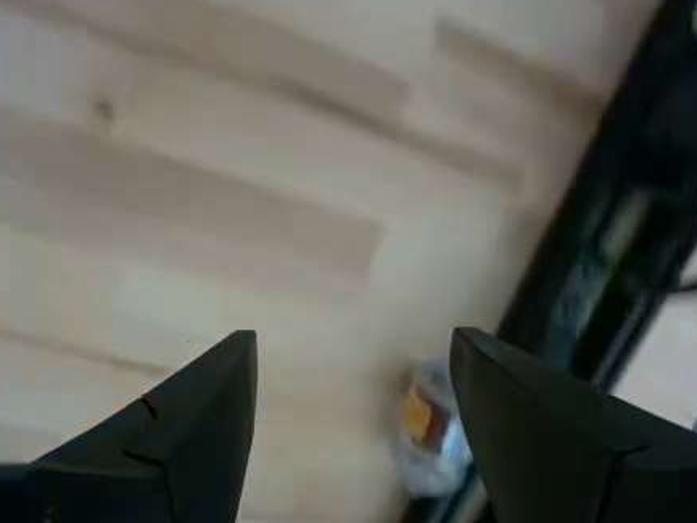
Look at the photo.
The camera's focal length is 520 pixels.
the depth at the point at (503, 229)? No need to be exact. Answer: Approximately 0.26 m.
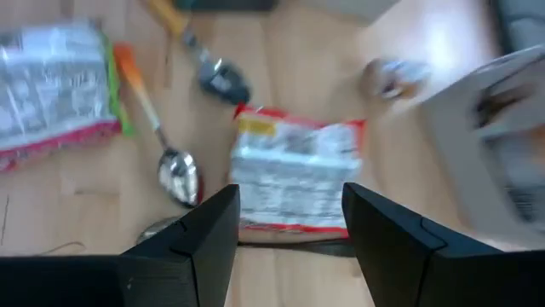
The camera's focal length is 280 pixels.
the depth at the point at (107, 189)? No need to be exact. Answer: Approximately 0.23 m.
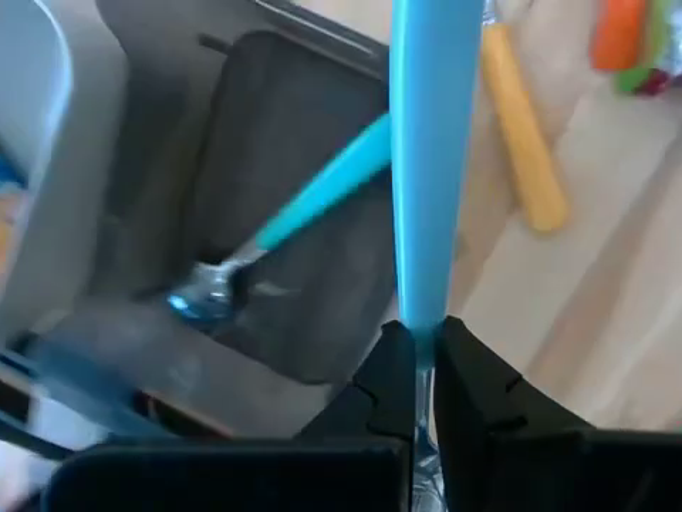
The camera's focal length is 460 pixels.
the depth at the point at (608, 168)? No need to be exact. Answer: Approximately 0.20 m.
